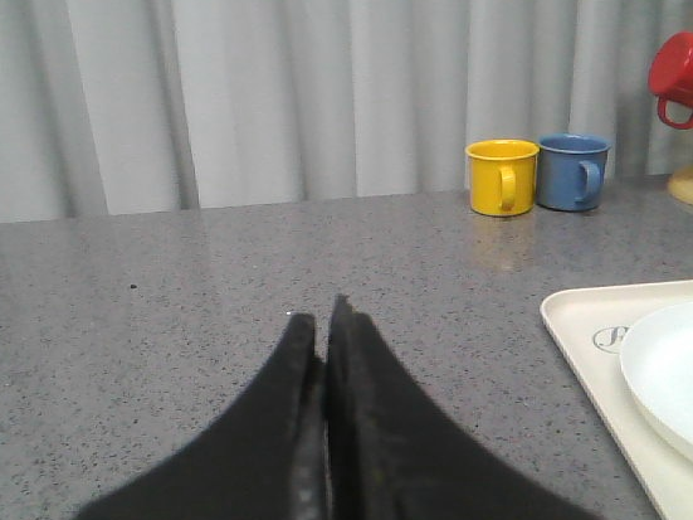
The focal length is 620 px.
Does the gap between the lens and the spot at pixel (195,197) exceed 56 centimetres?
Yes.
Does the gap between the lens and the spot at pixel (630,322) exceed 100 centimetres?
No.
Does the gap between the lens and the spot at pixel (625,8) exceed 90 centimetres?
No.
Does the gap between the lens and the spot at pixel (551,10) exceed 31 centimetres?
Yes.
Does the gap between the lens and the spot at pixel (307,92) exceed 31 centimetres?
Yes.
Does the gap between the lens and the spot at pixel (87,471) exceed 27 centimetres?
Yes.
